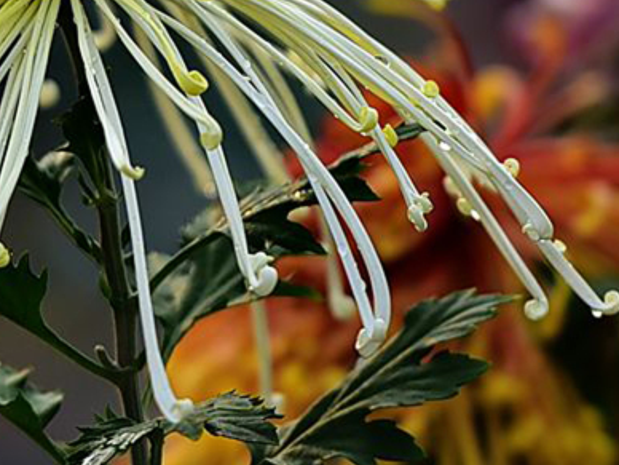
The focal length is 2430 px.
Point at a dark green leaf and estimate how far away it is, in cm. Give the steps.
Pixel: (265, 232)
Edges: (157, 313), (409, 127)
Apparent span = √((409 − 157)² + (313 − 127)²) = 313 px
Physical span ≈ 5.3 cm
Depth = focal length × physical span / apparent span = 2430 × 5.3 / 313 = 41.1 cm
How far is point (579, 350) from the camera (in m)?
0.52
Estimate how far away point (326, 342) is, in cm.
49.1
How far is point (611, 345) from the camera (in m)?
0.52
